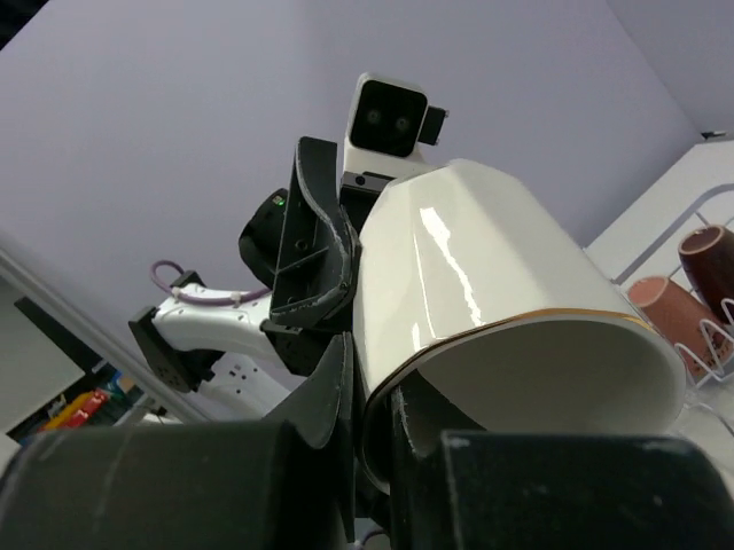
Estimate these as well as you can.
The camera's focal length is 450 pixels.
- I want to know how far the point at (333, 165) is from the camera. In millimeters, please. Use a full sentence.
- The z-distance from the camera to the point at (333, 165) is 223 mm.
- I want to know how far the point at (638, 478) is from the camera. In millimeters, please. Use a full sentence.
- The z-distance from the camera to the point at (638, 478) is 32 mm.
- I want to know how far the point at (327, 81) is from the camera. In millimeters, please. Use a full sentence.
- The z-distance from the camera to the point at (327, 81) is 733 mm.
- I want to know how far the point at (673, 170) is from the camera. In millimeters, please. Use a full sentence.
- The z-distance from the camera to the point at (673, 170) is 768 mm.
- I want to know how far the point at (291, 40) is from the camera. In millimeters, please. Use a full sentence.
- The z-distance from the camera to the point at (291, 40) is 714 mm.
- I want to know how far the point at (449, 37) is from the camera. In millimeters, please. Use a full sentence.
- The z-distance from the camera to the point at (449, 37) is 732 mm.
